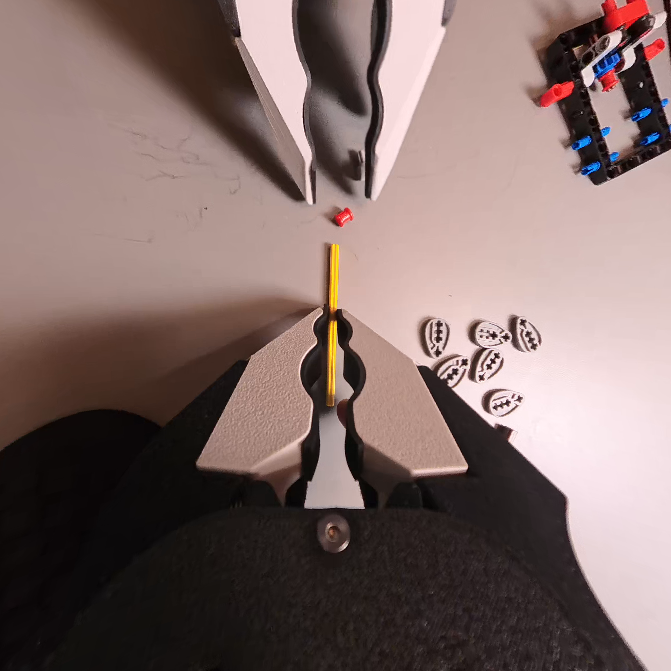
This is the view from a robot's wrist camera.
1. Does the camera see the spot at pixel (x=255, y=465) from a shorter distance than the spot at pixel (x=72, y=627)?
no
2. is the spot at pixel (x=440, y=164) further away than 10 cm from cam
yes
3. For the spot at pixel (x=404, y=405) and the spot at pixel (x=501, y=147), which is farther from the camera?
the spot at pixel (x=501, y=147)
4. From where this photo was taken, how far away is the spot at pixel (x=535, y=133)? Measure in cm.
~17.2 cm
5. What is the distance between the camera and the spot at pixel (x=240, y=269)? Measure in cm.
~14.9 cm
6. How far do you reckon the spot at pixel (x=255, y=465) is from the spot at pixel (x=535, y=133)? Measure in cm.
~23.4 cm
7. How much is the distance from the spot at pixel (x=72, y=627) to the spot at pixel (x=440, y=164)? Measure in cm.
~21.3 cm
8. The spot at pixel (x=240, y=269) and the spot at pixel (x=404, y=405): distance? Measure in cm.
~11.3 cm
